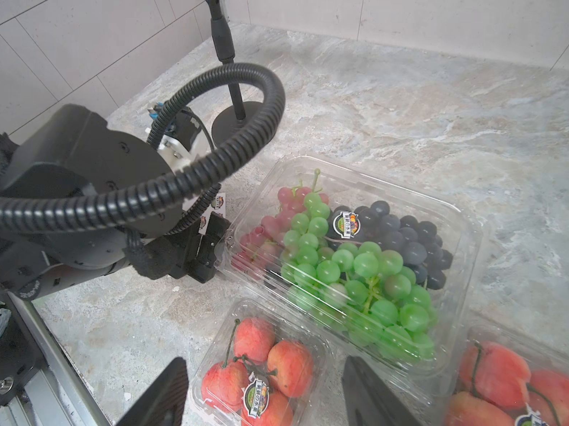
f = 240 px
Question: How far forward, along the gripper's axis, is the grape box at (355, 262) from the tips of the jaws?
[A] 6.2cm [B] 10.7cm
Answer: [B] 10.7cm

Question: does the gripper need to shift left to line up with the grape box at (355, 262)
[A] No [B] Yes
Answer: [A] No

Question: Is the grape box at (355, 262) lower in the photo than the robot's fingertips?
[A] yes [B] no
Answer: [B] no

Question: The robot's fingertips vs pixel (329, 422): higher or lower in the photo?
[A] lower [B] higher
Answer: [B] higher

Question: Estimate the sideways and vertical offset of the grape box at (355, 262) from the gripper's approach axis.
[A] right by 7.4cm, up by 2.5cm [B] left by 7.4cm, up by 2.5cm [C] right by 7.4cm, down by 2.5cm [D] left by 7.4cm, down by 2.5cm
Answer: [C] right by 7.4cm, down by 2.5cm

